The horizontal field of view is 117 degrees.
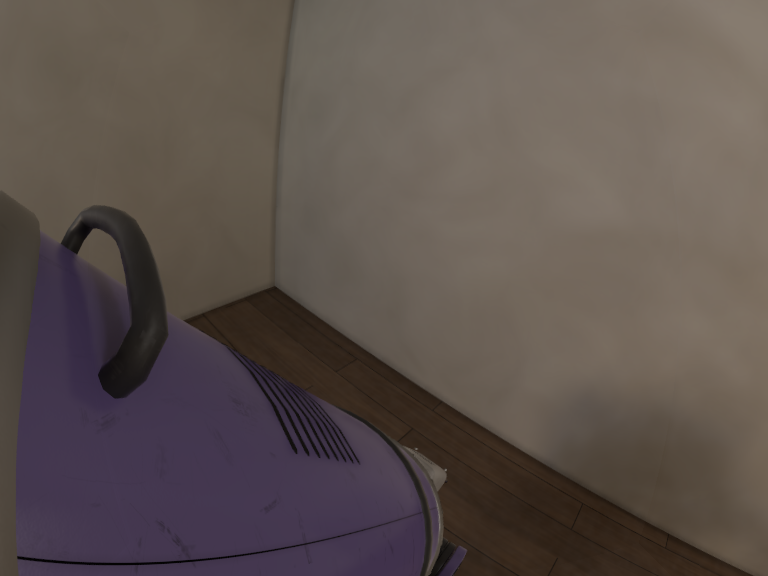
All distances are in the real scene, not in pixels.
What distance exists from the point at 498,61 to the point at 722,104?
2.254 feet

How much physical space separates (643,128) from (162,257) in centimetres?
193.1

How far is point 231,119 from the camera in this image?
153.0 cm

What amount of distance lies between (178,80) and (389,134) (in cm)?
92.7

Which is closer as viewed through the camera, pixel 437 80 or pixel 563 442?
pixel 437 80

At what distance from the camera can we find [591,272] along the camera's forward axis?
1.027 m

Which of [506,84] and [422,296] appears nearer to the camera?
[506,84]

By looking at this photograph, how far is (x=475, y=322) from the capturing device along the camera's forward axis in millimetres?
1368

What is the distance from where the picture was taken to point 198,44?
122.1 centimetres

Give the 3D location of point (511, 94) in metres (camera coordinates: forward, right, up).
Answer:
(1.011, 0.393, 0.596)

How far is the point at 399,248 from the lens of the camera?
4.921ft

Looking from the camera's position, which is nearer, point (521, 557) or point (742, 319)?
point (742, 319)

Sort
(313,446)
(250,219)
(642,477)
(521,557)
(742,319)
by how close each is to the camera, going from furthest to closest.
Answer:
(250,219)
(642,477)
(521,557)
(742,319)
(313,446)

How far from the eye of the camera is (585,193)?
3.177ft

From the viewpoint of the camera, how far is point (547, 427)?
1.280 metres

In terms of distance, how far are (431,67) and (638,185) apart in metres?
0.781

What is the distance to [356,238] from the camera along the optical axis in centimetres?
164.2

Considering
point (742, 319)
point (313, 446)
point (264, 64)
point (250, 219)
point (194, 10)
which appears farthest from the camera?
point (250, 219)

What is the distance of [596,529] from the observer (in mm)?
1052

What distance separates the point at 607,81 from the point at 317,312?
67.01 inches

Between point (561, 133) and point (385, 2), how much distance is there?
0.843m

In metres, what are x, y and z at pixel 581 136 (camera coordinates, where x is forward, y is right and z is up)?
(0.920, 0.567, 0.435)

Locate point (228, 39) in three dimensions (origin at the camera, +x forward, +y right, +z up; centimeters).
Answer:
(130.8, -68.4, 109.2)
